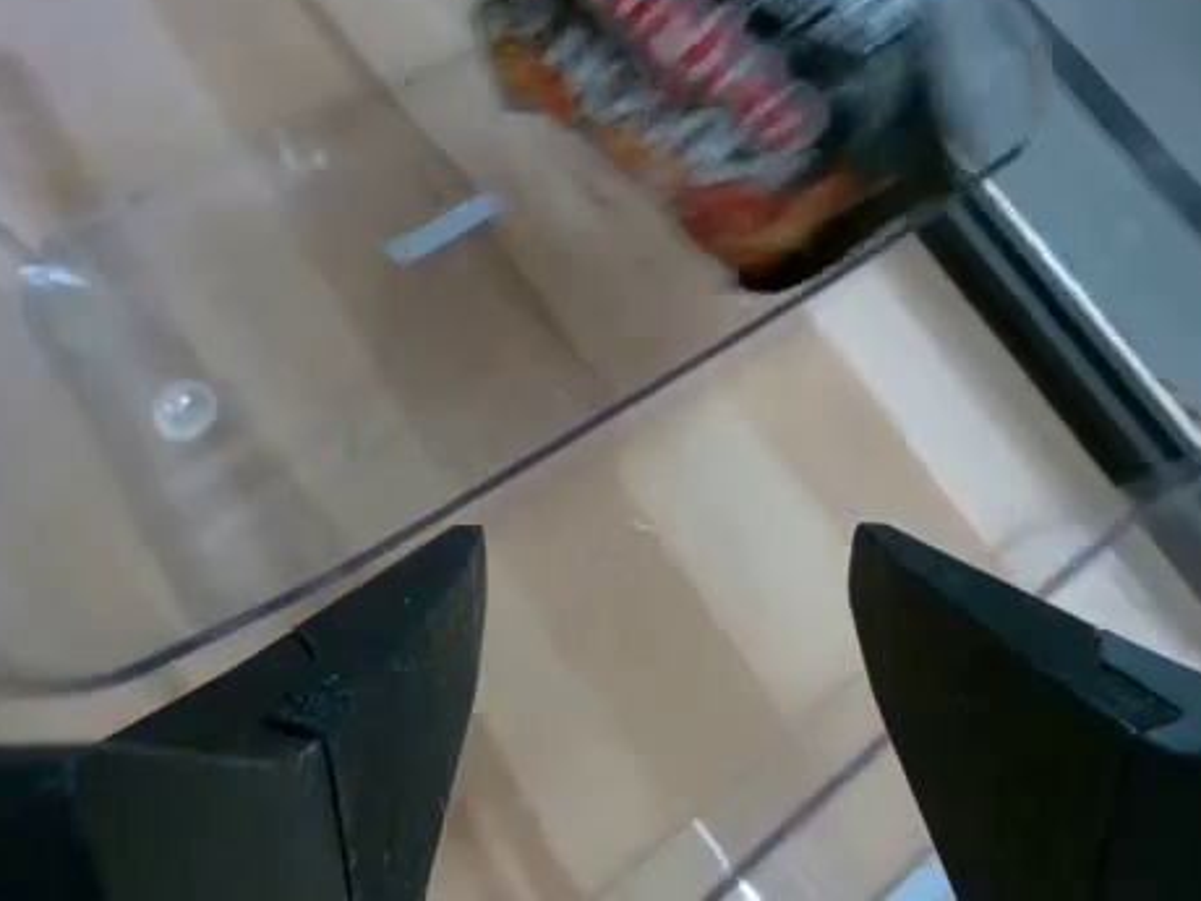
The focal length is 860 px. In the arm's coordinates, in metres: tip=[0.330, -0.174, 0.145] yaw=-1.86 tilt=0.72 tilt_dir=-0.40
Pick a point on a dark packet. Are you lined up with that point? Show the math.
Dark packet: at (732, 79)
Going straight down, the gripper lands at: (594, 673)
Gap right in the image ≈ 0.017 m
Gap up in the image ≈ 0.107 m
Image right, in the arm's axes = (cos(yaw), sin(yaw)) = (cos(-1.86), sin(-1.86)) = (-0.285, -0.958)
Image up, in the arm's axes = (-sin(yaw), cos(yaw)) = (0.958, -0.285)
Move = gap right · image right + gap up · image up = 0.017 · (-0.285, -0.958) + 0.107 · (0.958, -0.285) = (0.098, -0.047) m
Goal = tip + move = (0.330, -0.174) + (0.098, -0.047) = (0.428, -0.221) m
Distance to move = √(0.098² + (-0.047)²) = 0.109 m
Lined up (within 0.02 m)? 0.109 ≥ 0.02, so no
